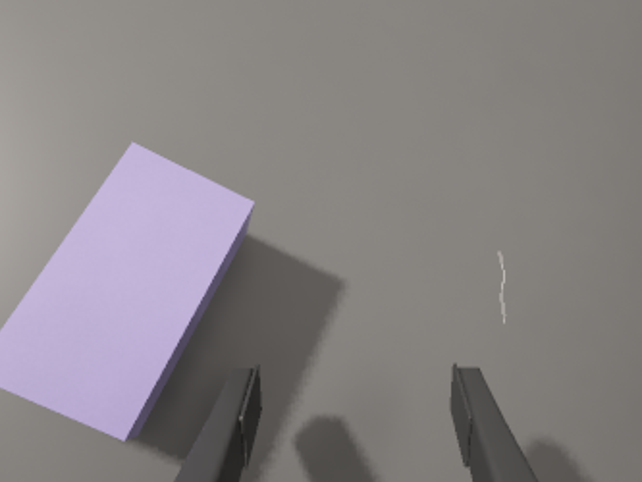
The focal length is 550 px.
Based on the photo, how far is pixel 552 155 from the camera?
19.8 cm

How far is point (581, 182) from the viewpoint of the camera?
0.197 meters

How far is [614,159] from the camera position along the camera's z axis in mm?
204

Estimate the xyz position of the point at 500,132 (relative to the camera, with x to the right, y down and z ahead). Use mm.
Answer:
(66, -40, 196)

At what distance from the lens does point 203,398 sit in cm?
15.1

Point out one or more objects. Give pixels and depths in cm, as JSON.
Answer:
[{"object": "block", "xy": [120, 295], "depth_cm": 12.7}]

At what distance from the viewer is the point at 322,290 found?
0.543 ft

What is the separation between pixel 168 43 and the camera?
17.8cm

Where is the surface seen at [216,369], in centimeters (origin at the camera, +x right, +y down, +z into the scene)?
(-2.8, 3.5, 15.3)

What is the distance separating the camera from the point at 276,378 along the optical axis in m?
0.156

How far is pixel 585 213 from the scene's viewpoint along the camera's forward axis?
193 millimetres

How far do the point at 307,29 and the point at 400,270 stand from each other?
92mm
